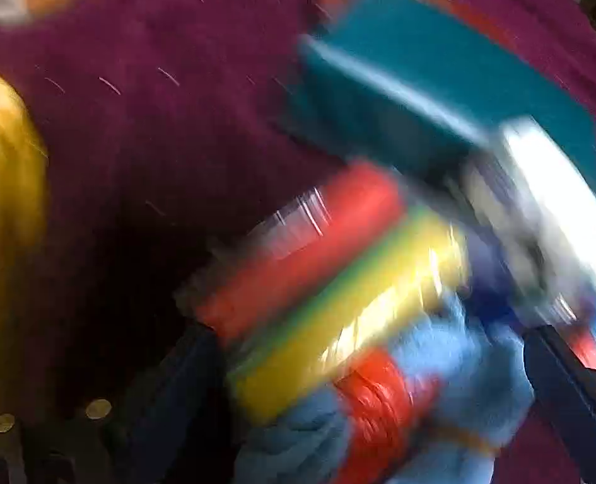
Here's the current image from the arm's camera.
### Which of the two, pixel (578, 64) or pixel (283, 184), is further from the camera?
pixel (578, 64)

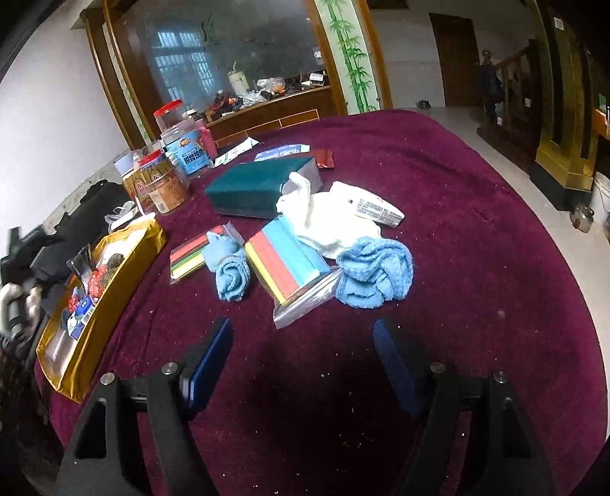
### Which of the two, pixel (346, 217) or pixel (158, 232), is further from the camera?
pixel (158, 232)

